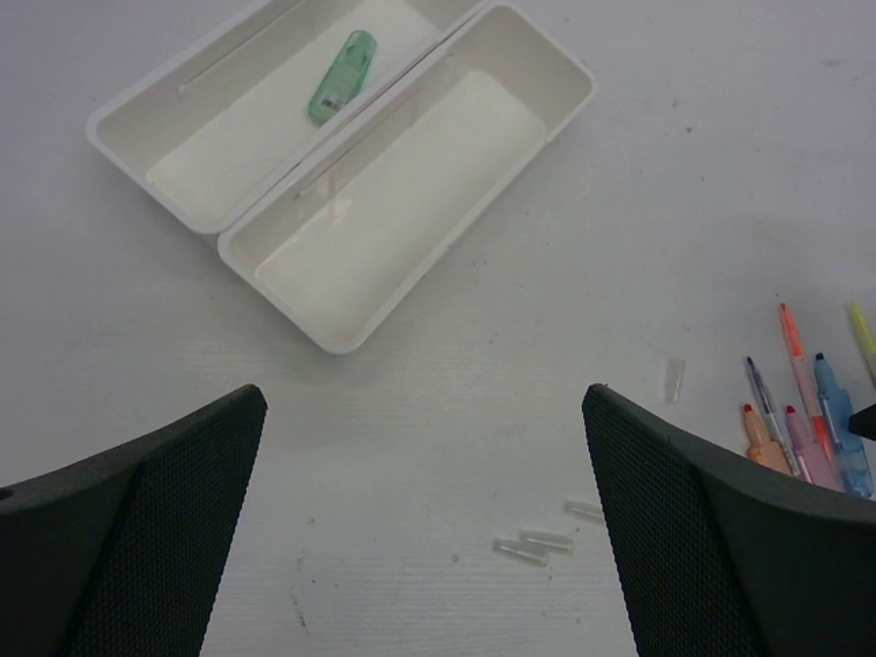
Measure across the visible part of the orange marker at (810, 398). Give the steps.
Actual size ~ 13.0 cm
Edges: (782, 304), (831, 464)
Size in the image = sqrt((831 - 782)**2 + (464 - 304)**2) = 167 px
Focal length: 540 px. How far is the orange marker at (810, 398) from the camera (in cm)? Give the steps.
Depth = focal length * actual size / size in the image = 540 * 13.0 / 167 = 42.0 cm
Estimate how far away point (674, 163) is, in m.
0.449
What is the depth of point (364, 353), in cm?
35.3
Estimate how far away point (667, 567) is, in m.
0.096
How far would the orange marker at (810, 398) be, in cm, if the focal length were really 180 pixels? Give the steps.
Depth = focal length * actual size / size in the image = 180 * 13.0 / 167 = 14.0 cm
